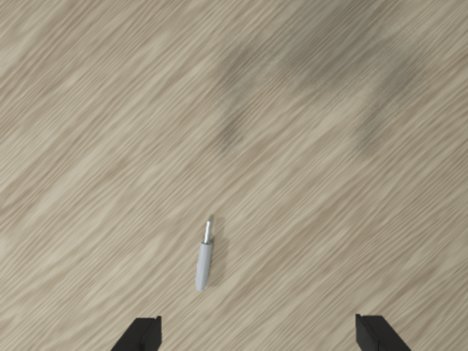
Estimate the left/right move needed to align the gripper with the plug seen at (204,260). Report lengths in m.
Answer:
left by 0.041
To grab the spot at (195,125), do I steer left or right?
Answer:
left
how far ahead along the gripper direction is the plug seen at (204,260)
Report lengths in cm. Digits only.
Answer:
10.3
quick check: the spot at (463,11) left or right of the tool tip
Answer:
right
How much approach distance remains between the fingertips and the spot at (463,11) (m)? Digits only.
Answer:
0.104
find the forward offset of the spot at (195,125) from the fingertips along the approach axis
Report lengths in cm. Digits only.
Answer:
11.1
